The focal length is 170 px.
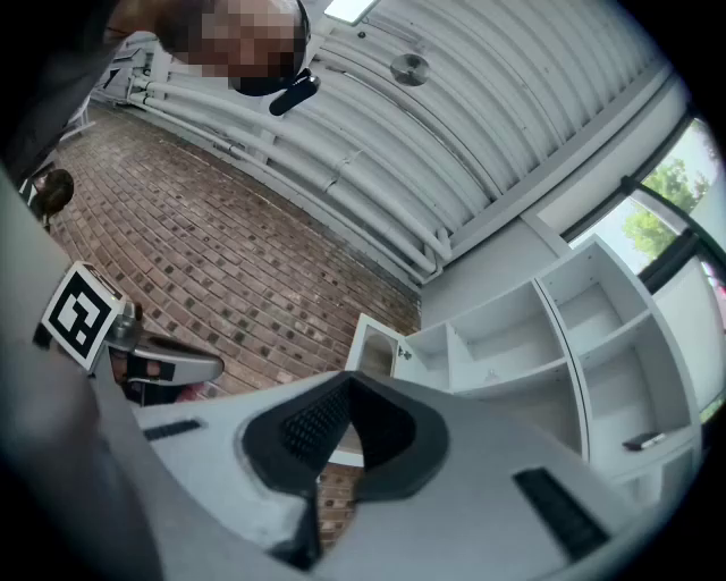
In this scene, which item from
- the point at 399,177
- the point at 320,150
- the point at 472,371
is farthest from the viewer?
the point at 399,177

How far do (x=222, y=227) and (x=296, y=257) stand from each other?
1.439 ft

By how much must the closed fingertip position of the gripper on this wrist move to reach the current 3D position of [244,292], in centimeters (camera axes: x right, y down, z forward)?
(-49.8, -4.0, 57.7)

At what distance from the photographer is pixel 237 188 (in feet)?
2.971

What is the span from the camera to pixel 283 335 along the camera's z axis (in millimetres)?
700

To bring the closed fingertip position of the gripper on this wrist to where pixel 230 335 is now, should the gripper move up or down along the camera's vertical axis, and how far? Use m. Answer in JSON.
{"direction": "down", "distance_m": 0.130}

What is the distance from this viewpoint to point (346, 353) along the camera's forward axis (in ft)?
2.735

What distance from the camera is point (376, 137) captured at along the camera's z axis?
1001mm

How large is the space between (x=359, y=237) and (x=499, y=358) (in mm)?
1221

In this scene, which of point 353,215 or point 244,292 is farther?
point 353,215

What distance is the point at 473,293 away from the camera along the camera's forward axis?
105.3cm

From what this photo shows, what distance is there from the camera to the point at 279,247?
2.945 feet

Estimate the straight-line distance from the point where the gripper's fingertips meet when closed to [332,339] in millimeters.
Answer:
758

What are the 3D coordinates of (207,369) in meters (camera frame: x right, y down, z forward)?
(-0.164, 0.087, 0.140)

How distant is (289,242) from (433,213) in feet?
3.796

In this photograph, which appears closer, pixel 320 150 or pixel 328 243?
pixel 320 150

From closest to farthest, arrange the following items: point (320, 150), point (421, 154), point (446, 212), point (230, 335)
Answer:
point (230, 335)
point (320, 150)
point (421, 154)
point (446, 212)

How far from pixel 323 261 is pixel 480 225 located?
3.993 feet

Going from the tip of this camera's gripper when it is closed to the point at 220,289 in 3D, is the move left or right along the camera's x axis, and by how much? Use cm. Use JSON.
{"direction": "left", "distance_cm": 58.4}

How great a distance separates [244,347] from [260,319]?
5.41 inches

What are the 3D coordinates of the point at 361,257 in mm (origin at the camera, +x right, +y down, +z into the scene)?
(25, -242, 1275)

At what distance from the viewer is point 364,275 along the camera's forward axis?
1200 millimetres

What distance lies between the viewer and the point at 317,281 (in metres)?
0.941

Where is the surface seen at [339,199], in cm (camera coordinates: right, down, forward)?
(-11.5, -57.4, 101.7)

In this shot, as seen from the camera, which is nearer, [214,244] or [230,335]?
[230,335]

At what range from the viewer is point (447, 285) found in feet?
4.289

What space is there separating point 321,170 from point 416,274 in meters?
1.016
